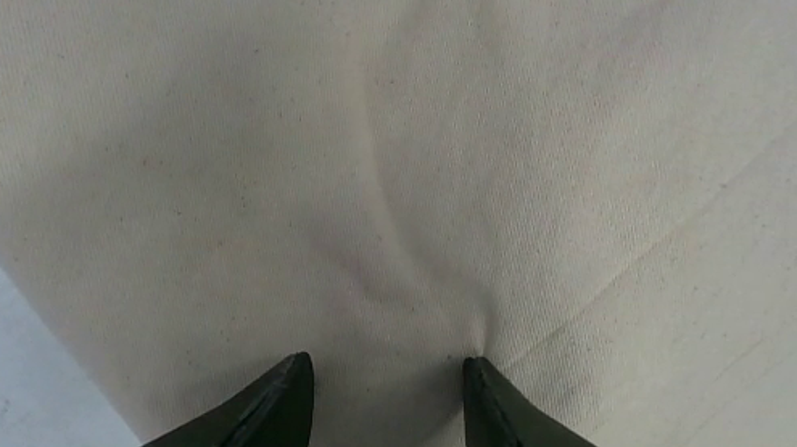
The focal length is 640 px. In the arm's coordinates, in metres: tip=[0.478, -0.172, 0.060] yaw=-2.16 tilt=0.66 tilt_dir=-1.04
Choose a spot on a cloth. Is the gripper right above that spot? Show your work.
Cloth: at (601, 148)
Where the gripper would land: (371, 344)
Gap right in the picture ≈ 0.057 m
Gap up in the picture ≈ 0.050 m
Picture right, in the arm's axes = (cos(yaw), sin(yaw)) = (cos(-2.16), sin(-2.16)) = (-0.556, -0.831)
Picture up, in the arm's axes = (-sin(yaw), cos(yaw)) = (0.831, -0.556)
Move = gap right * picture right + gap up * picture up = 0.057 * (-0.556, -0.831) + 0.050 * (0.831, -0.556) = (0.010, -0.075) m
Target = tip + move = (0.478, -0.172) + (0.010, -0.075) = (0.488, -0.247) m
Distance to move = sqrt(0.010^2 + (-0.075)^2) = 0.076 m
Lined up (within 0.02 m)? 0.076 >= 0.02, so no
